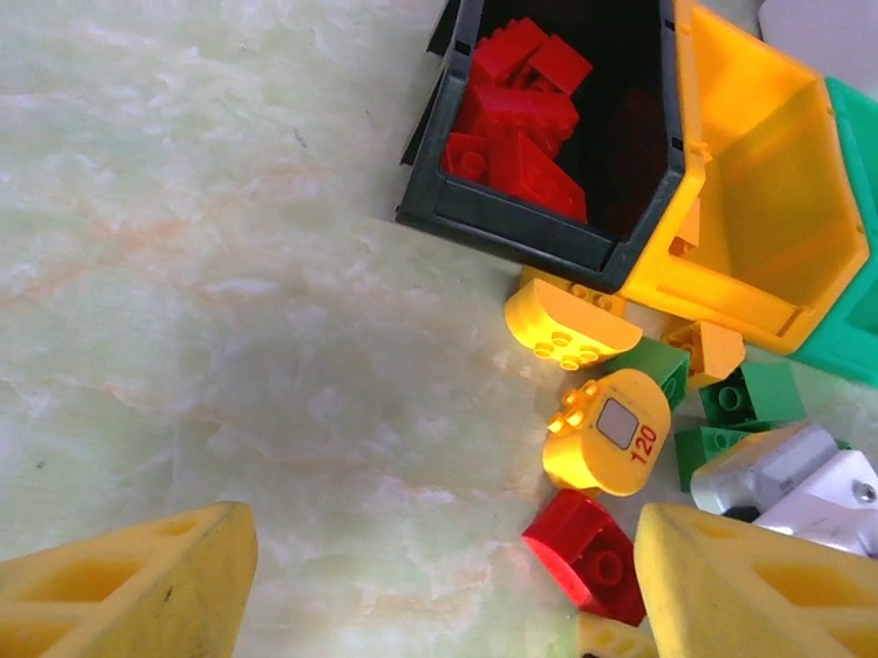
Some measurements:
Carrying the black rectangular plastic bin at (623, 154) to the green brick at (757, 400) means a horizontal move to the right in the frame.
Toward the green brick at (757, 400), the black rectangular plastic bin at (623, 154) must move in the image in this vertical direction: down.
